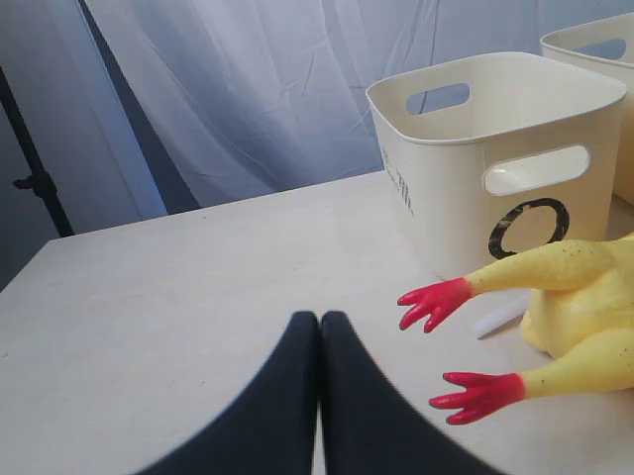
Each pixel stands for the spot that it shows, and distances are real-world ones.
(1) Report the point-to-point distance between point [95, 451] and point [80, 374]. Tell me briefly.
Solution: Around 10.1 cm.
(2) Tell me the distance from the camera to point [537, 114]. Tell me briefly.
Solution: I'd estimate 50.8 cm.
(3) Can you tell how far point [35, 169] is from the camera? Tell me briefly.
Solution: I'd say 79.1 cm.
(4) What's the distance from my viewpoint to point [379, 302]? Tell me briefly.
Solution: I'd estimate 44.3 cm.
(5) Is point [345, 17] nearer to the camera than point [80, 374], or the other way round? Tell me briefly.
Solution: Point [80, 374] is nearer.
